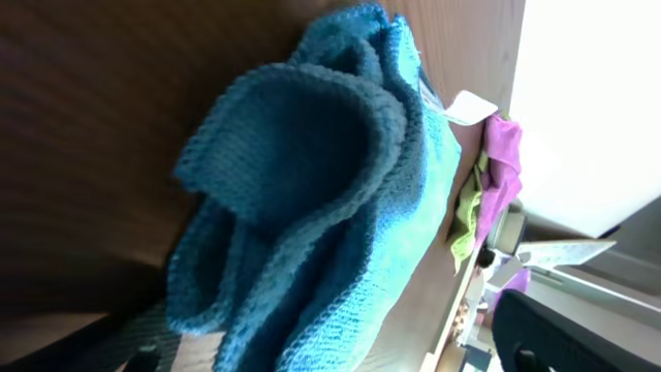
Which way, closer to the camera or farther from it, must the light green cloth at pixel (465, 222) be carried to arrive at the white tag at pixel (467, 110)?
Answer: Closer
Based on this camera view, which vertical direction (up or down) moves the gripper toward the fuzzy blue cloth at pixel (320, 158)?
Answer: Up
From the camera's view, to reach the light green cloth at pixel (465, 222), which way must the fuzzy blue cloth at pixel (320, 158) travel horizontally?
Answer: Right
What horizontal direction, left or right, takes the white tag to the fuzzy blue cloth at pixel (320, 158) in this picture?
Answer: Left
